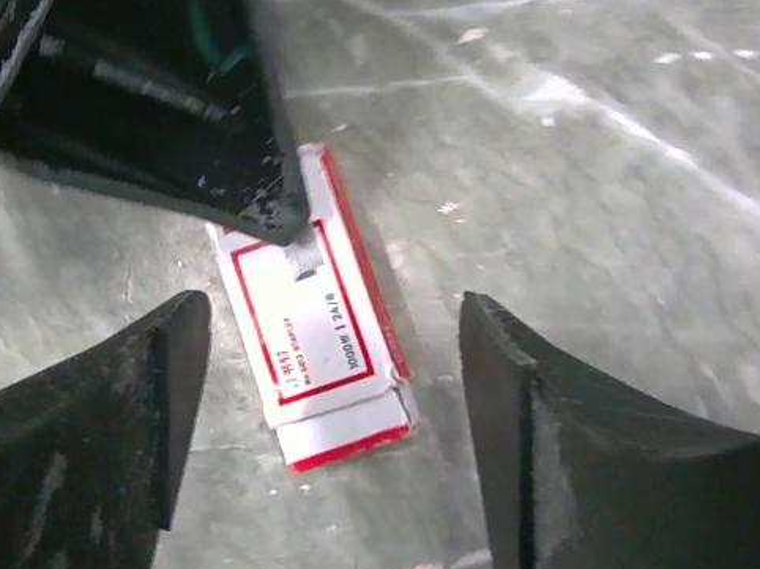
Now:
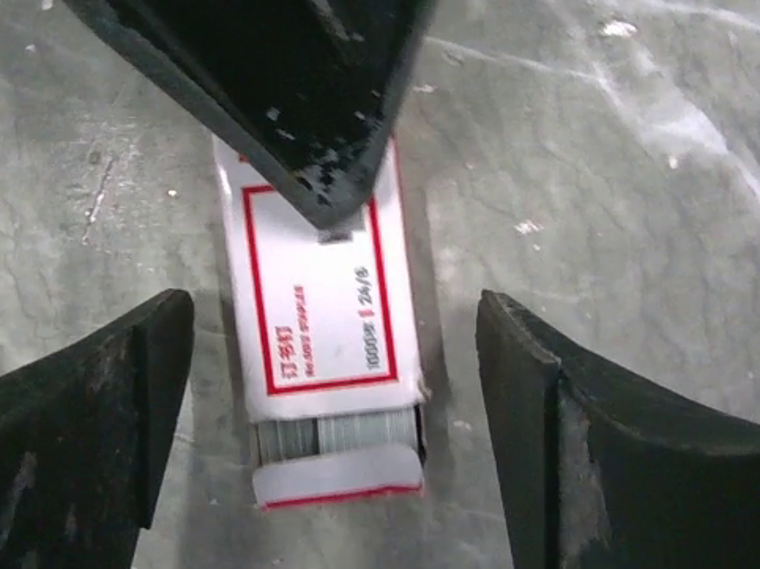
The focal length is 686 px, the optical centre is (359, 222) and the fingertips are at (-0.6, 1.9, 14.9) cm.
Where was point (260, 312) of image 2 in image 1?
[262, 343]
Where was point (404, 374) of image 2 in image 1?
[379, 367]
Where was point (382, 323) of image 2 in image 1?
[353, 329]
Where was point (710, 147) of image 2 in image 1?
[573, 100]
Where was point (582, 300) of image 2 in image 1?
[509, 251]
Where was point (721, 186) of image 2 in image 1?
[591, 128]
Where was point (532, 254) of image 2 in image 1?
[458, 227]
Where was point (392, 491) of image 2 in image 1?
[390, 440]
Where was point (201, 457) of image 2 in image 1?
[255, 458]
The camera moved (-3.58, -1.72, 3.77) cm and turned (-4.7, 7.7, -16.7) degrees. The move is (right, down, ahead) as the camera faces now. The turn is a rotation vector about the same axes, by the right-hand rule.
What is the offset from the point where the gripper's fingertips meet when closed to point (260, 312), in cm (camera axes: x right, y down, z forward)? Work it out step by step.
Same point in image 1: (262, 343)
Lens distortion: small
With the camera's turn undone = (262, 343) rotated by (4.7, -7.7, 16.7) degrees = (145, 242)
Disparity in x = 145 - 260 = -115 px
Pixels from centre = 145 - 359 = -214 px
Depth = (focal length * move right - pixels from centre * move ahead) / disparity = (686 * (-3.58) - (-214) * 3.77) / (-115) = (-2455.88 - (-806.78)) / (-115) = -1649.1 / (-115) = 14.3 cm
Right of the camera = (x - centre x) * depth / focal length = (260 - 359) * 14.3 / 686 = -2.1 cm
Down from the camera = (y - centre y) * depth / focal length = (312 - 222) * 14.3 / 686 = 1.9 cm
From the fingertips = (right, down, depth) - fingertips = (-2.1, 1.9, 14.3) - (-0.6, 1.9, 14.9) = (-1.5, 0.0, -0.6) cm
Would closing now pinch that exact spot? yes
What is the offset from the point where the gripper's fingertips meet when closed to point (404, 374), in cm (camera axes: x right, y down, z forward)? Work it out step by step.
Same point in image 1: (379, 367)
Lens distortion: small
With the camera's turn undone = (379, 367) rotated by (4.7, -7.7, 16.7) degrees = (254, 297)
Disparity in x = 254 - 404 = -150 px
Pixels from centre = 254 - 359 = -105 px
Depth = (focal length * move right - pixels from centre * move ahead) / disparity = (686 * (-3.58) - (-105) * 3.77) / (-150) = (-2455.88 - (-395.85)) / (-150) = -2060.03 / (-150) = 13.7 cm
Right of the camera = (x - centre x) * depth / focal length = (404 - 359) * 13.7 / 686 = 0.9 cm
Down from the camera = (y - centre y) * depth / focal length = (374 - 222) * 13.7 / 686 = 3.0 cm
From the fingertips = (right, down, depth) - fingertips = (0.9, 3.0, 13.7) - (-0.6, 1.9, 14.9) = (1.5, 1.1, -1.2) cm
Would closing now pinch that exact spot? yes
